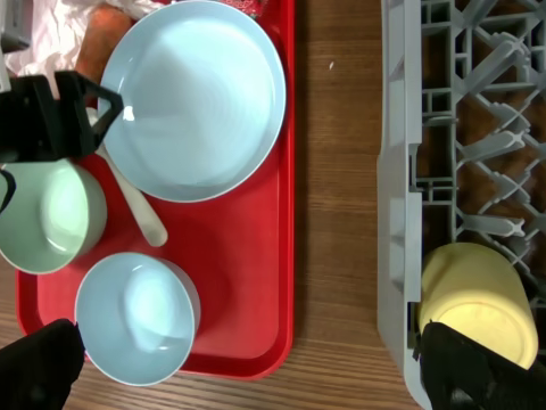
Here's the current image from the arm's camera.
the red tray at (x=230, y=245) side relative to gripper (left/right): left
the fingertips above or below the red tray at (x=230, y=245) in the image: below
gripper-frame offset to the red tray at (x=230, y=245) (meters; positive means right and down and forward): [-0.018, 0.110, 0.232]
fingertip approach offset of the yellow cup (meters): 0.093
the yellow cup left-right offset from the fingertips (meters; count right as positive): 0.126
